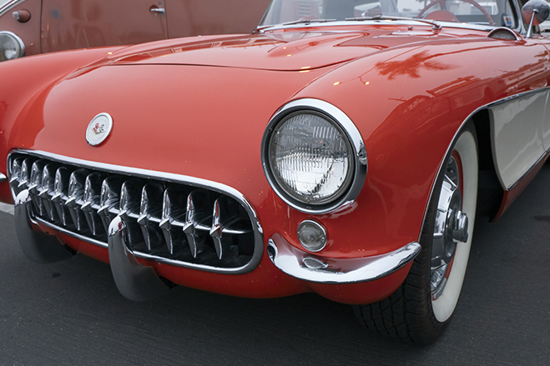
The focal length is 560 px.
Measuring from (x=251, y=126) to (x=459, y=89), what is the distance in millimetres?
622

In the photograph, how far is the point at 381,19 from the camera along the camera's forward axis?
282 cm

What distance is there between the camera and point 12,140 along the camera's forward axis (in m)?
2.00

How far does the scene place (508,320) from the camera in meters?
2.05

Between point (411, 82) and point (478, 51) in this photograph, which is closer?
point (411, 82)

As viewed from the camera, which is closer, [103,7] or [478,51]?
[478,51]

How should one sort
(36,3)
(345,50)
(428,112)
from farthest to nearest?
(36,3) → (345,50) → (428,112)

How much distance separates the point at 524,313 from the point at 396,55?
3.56 ft

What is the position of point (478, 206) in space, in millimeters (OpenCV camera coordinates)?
(877, 99, 2484)

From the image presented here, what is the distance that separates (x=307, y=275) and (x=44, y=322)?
111 cm

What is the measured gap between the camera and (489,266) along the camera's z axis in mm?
2498

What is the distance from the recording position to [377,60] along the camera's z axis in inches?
64.6

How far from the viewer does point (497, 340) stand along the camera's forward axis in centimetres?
192

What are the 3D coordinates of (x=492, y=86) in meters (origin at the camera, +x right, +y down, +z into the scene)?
(0.72, -0.32, 1.88)

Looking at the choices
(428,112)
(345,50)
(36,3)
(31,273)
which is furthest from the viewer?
(36,3)

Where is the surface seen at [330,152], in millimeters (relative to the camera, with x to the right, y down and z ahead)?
(133, -75, 1368)

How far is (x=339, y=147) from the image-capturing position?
1.36 m

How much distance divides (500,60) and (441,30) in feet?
2.22

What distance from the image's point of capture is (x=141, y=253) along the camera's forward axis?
1.66m

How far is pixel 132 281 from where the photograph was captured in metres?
1.65

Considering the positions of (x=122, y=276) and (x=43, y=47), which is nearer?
(x=122, y=276)

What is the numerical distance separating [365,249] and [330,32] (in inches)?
59.3

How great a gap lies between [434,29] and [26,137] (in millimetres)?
1870
